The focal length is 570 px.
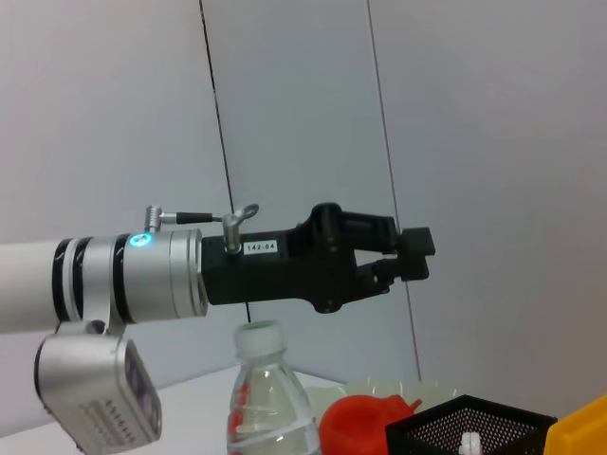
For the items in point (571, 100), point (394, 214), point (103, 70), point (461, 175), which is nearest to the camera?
point (571, 100)

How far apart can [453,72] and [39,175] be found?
1.945 ft

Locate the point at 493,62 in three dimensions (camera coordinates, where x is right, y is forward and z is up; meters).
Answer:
(0.169, 0.533, 0.154)

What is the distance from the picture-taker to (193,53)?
0.958m

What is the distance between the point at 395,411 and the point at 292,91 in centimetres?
46.4

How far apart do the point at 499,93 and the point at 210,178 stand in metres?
0.556

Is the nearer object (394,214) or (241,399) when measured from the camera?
(241,399)

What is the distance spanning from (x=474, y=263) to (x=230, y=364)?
0.537 meters

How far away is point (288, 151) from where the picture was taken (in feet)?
2.719

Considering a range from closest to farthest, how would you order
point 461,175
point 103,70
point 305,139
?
point 461,175 → point 305,139 → point 103,70

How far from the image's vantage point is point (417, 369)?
2.240 feet

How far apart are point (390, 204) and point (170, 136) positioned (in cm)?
42.9

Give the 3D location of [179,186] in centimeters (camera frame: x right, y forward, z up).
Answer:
(-21.3, 94.1, 7.0)

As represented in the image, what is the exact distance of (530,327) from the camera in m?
0.547

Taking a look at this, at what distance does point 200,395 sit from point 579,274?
56.4cm

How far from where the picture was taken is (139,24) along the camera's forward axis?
0.911 m

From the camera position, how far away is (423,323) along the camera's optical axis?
2.172ft

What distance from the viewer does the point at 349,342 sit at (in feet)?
2.567

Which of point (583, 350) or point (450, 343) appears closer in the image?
point (583, 350)

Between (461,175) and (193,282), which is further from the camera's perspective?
(461,175)

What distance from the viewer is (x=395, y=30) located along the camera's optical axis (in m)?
0.624

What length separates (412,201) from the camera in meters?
0.645

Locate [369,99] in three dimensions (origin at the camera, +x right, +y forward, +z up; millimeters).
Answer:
(70, 675, 153)
